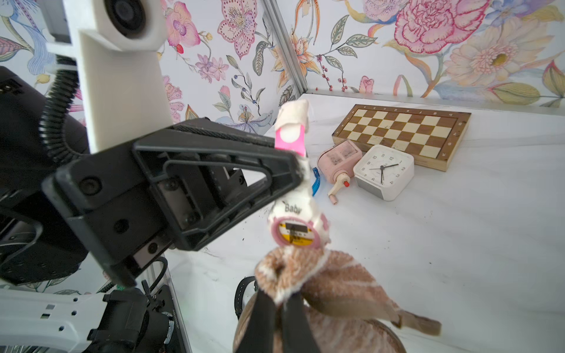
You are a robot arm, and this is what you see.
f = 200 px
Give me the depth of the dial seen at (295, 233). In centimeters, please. 9.8 centimeters
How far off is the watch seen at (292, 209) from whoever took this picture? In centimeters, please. 9.1 centimeters
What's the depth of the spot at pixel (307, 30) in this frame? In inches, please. 25.5 inches
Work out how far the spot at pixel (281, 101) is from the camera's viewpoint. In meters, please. 0.819 meters
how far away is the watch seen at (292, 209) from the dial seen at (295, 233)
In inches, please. 0.5 inches
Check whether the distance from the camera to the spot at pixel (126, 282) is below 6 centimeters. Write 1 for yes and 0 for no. 0
